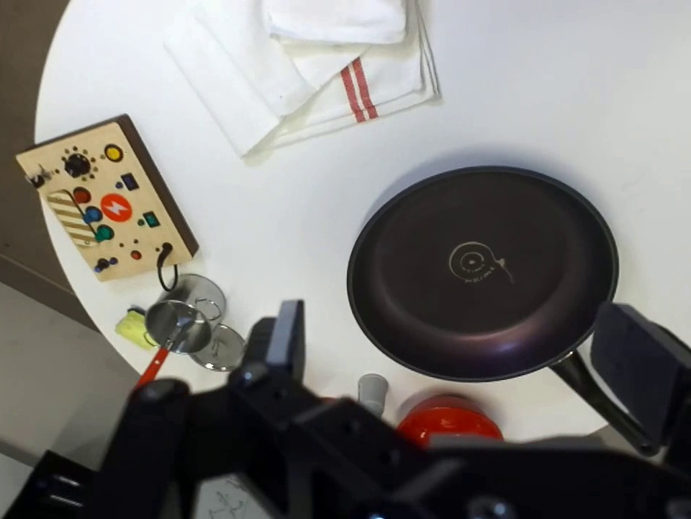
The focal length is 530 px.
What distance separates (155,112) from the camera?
0.62 meters

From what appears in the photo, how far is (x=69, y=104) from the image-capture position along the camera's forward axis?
2.073 ft

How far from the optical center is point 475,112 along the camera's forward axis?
22.44 inches

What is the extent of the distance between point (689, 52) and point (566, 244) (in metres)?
0.23

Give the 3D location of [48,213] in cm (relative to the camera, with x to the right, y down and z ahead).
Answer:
(-39.8, -6.2, 70.9)

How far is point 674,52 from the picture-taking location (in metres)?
0.52

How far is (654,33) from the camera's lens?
1.671 ft

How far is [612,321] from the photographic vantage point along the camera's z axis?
153mm

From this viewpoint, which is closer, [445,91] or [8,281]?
[445,91]

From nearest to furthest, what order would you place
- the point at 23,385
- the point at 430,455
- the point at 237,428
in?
the point at 430,455, the point at 237,428, the point at 23,385

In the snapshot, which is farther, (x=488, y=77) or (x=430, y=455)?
(x=488, y=77)

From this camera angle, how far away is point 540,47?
0.53 m

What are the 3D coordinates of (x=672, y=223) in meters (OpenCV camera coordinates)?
(0.378, -0.041, 0.610)

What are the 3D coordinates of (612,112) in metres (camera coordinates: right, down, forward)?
(0.279, -0.153, 0.552)

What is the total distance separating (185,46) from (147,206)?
200mm

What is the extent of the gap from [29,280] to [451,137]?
1.70 meters

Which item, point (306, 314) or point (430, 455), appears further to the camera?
point (306, 314)

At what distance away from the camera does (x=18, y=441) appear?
4.457 feet

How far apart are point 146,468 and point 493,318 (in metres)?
0.66

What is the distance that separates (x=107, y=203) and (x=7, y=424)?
1.05 meters

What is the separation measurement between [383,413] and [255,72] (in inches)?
21.59

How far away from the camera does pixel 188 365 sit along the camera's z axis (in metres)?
0.84

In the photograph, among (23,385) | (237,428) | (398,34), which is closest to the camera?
(237,428)
